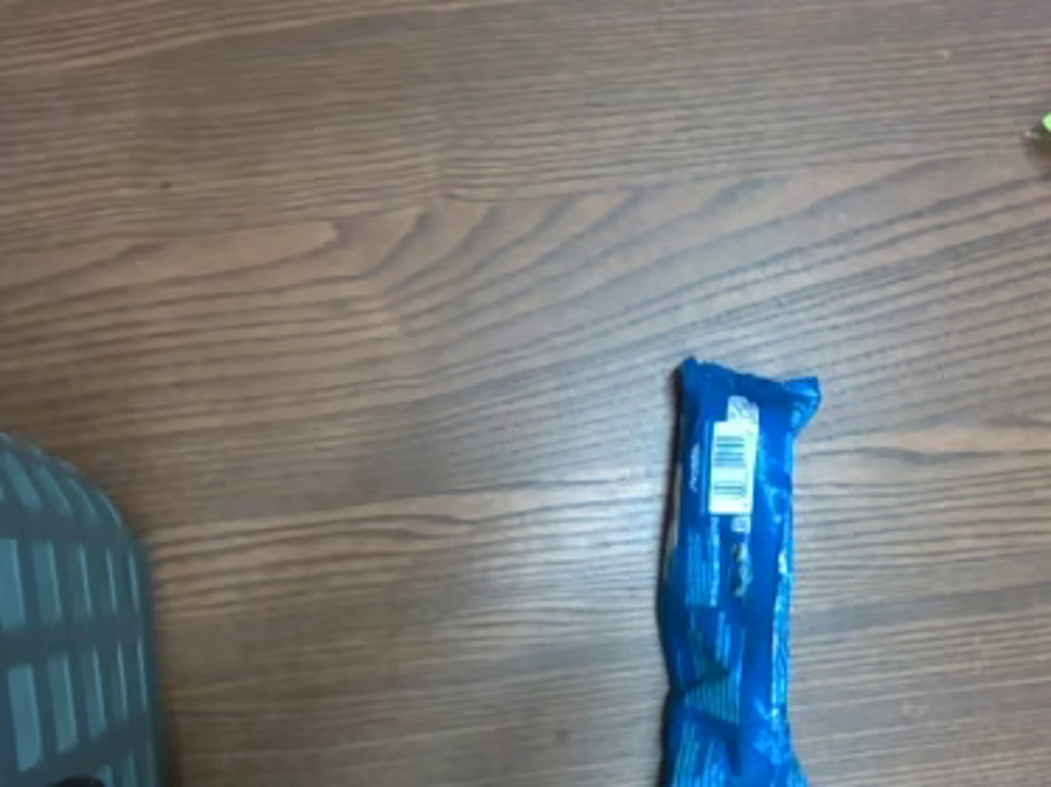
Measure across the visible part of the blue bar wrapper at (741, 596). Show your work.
Physical span: about 5.1 cm
Endpoints: (662, 595), (788, 598)
Apparent span = sqrt((788 - 662)^2 + (598 - 595)^2) = 126 px
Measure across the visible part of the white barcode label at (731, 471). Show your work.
Physical span: about 3.7 cm
Endpoints: (728, 512), (736, 419)
Apparent span = sqrt((736 - 728)^2 + (512 - 419)^2) = 93 px
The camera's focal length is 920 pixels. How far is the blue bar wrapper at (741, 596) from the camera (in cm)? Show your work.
Distance from the camera = focal length * physical span / apparent span = 920 * 5.1 / 126 = 37.2 cm
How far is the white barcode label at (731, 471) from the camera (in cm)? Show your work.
Distance from the camera = focal length * physical span / apparent span = 920 * 3.7 / 93 = 36.6 cm
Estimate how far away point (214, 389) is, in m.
0.386
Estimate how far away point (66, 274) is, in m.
0.385
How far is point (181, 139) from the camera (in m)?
0.391
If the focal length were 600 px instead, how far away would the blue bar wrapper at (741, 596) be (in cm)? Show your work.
Distance from the camera = focal length * physical span / apparent span = 600 * 5.1 / 126 = 24.3 cm
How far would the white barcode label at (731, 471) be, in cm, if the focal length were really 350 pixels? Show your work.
Distance from the camera = focal length * physical span / apparent span = 350 * 3.7 / 93 = 13.9 cm
